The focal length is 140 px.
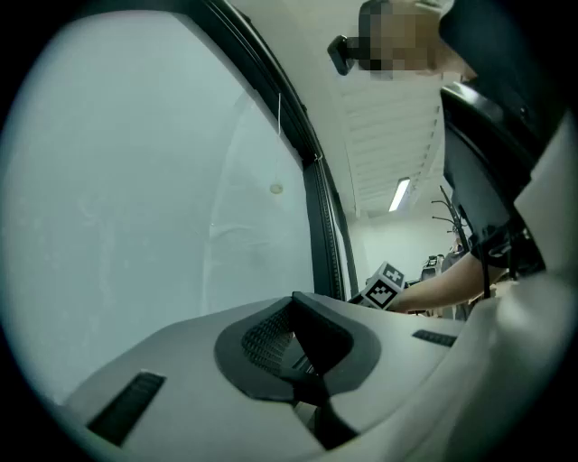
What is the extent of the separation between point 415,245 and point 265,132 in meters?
3.057

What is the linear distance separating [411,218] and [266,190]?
3.186 meters

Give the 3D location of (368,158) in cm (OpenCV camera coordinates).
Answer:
(111.3, -103.5, 164.0)

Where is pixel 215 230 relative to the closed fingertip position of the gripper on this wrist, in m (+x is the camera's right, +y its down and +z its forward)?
(-0.103, -0.054, 0.050)

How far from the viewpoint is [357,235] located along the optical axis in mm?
2323

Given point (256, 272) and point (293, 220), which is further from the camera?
point (293, 220)

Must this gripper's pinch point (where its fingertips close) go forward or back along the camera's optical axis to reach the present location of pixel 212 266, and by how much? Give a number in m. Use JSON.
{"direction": "forward", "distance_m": 0.036}

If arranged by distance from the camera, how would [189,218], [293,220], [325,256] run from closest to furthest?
[189,218], [293,220], [325,256]

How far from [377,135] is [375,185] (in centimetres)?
88.4

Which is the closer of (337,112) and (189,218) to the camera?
(189,218)

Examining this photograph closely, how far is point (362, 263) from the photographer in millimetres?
2106

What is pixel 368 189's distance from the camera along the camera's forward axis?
2129 mm

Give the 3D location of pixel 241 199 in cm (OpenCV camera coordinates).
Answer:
(-8.0, -5.2, 21.5)

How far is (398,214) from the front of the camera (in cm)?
233.2

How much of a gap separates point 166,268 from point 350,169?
206.1 centimetres

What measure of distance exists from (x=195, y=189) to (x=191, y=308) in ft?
0.438

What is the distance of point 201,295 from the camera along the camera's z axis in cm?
12.4

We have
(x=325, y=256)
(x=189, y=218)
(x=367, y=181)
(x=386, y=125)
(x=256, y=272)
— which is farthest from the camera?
(x=367, y=181)

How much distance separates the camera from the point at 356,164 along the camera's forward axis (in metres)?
1.721

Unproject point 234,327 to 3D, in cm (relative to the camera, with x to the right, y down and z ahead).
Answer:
(-3.0, 5.2, 6.1)

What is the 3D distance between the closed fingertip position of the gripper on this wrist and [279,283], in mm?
166

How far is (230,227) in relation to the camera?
185 mm

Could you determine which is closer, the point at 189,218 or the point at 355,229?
the point at 189,218

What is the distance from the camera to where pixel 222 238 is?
0.168 meters

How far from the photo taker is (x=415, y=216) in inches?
87.80

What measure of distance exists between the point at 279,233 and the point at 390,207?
2.789m

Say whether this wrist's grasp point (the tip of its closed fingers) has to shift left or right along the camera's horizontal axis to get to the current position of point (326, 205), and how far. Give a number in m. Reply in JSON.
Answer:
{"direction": "right", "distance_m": 0.134}
